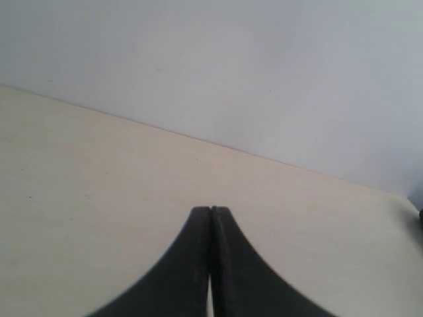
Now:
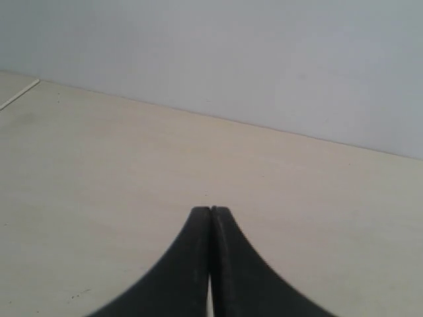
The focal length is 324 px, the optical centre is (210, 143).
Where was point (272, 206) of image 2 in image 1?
[108, 208]
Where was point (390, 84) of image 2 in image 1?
[234, 88]
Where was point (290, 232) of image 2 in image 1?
[123, 236]
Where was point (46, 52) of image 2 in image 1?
out of view
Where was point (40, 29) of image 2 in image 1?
out of view
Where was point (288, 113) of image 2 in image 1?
[140, 106]
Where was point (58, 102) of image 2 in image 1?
out of view
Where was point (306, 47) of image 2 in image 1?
[159, 40]
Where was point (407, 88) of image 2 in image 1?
[247, 93]
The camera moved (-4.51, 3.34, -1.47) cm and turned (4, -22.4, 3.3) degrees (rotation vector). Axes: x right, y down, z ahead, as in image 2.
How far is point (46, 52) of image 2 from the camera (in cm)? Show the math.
In image 1: out of view, so can't triangulate
Depth by eye ≈ 64.8 cm
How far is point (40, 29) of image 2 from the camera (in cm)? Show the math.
In image 1: out of view, so can't triangulate
Depth by eye ≈ 62.2 cm
